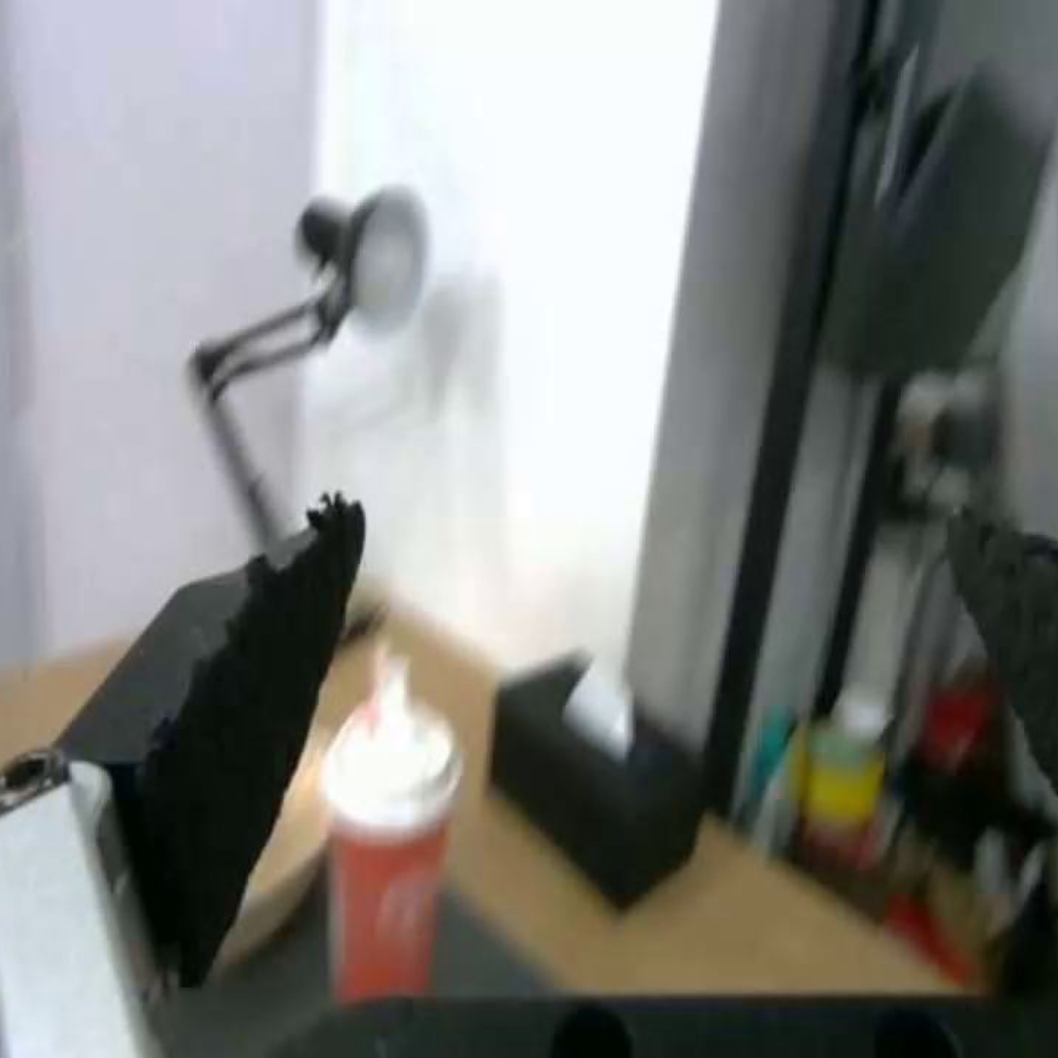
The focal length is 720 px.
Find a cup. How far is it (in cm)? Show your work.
Location: (388, 853)
Edge pixels: (328, 825), (448, 825)
Size in the image = 448 - 328 = 120 px
True size ~ 7.3 cm
Depth = focal length * true size / size in the image = 720 * 7.3 / 120 = 43.8 cm
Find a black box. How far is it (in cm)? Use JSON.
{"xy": [601, 800], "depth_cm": 66.6}
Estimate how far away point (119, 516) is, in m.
1.176
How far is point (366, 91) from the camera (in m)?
1.051
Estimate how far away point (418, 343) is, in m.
1.033
